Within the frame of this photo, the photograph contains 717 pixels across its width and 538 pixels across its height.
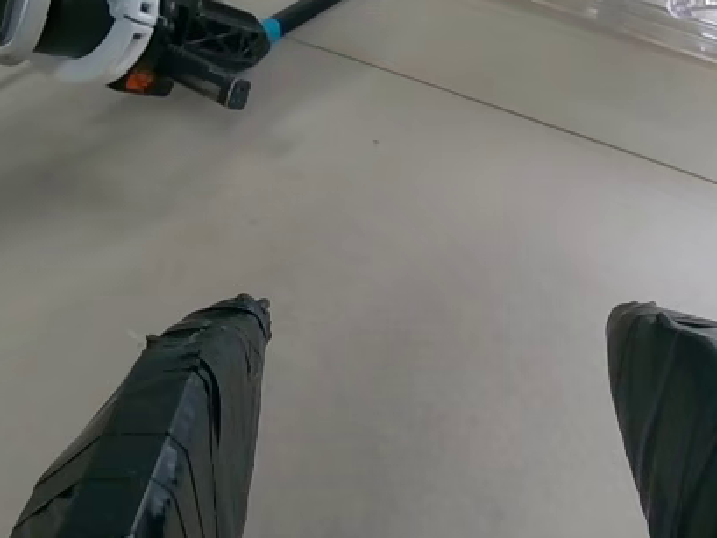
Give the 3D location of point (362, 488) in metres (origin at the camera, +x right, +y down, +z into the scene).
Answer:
(0.001, 0.060, 0.190)

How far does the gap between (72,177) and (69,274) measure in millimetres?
51

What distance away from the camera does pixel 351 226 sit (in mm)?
259

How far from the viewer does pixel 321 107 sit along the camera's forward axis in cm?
30.8

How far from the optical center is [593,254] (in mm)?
254

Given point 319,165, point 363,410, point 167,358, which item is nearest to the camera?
point 167,358

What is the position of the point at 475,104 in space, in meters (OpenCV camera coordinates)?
(0.054, -0.076, 0.317)

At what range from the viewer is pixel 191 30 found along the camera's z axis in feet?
0.885

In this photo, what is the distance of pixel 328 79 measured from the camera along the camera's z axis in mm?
324

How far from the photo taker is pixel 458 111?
1.025ft

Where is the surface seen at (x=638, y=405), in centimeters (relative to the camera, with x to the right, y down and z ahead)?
(3.7, 1.8, 8.9)

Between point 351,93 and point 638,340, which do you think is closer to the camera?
point 638,340

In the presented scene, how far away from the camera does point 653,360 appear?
0.086 m

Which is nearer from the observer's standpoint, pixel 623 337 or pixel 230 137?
pixel 623 337

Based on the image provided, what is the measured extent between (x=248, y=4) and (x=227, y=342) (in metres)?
0.322

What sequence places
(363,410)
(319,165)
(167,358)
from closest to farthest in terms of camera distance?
(167,358) → (363,410) → (319,165)

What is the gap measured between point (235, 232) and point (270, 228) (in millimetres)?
13

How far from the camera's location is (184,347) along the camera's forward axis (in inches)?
3.09

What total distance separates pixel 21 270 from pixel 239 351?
183mm

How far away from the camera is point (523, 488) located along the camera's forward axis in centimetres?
19.1

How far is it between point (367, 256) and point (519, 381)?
0.230 feet

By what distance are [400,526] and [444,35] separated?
10.25 inches
